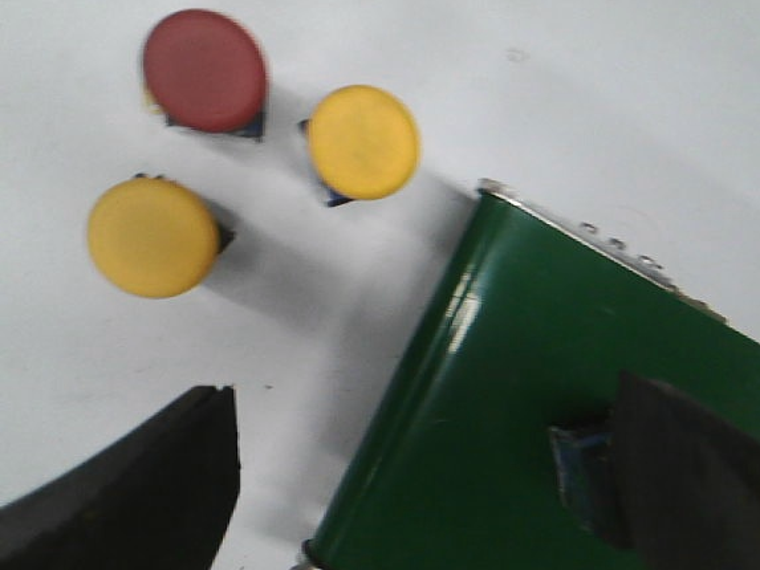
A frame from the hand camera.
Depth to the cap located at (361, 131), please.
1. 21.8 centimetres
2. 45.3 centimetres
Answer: 1
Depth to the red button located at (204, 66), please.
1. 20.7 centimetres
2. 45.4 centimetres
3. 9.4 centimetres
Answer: 1
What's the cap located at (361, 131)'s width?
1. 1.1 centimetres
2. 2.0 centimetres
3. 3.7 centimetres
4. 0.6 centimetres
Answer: 3
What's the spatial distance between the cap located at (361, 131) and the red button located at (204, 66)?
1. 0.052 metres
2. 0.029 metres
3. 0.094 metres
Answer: 1
